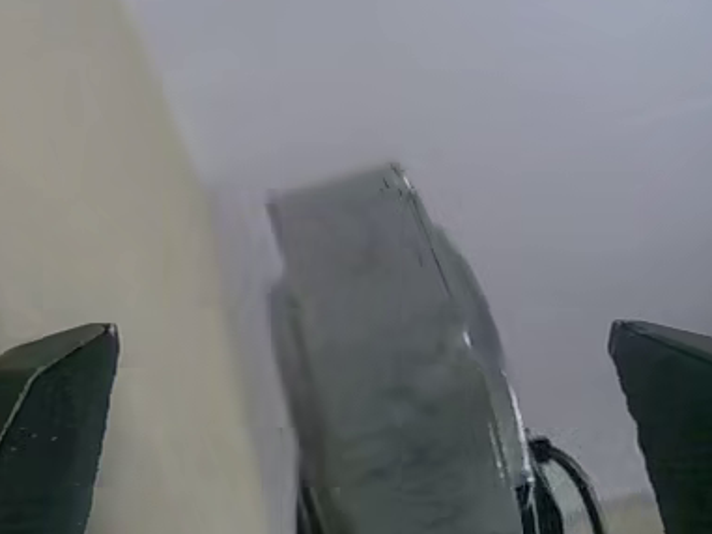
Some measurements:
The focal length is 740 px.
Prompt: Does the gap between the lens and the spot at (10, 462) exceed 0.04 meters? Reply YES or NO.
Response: YES

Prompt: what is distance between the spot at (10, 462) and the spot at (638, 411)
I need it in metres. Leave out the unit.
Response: 0.079

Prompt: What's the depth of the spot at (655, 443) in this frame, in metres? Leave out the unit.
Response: 0.096

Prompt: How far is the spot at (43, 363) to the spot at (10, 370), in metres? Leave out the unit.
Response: 0.004

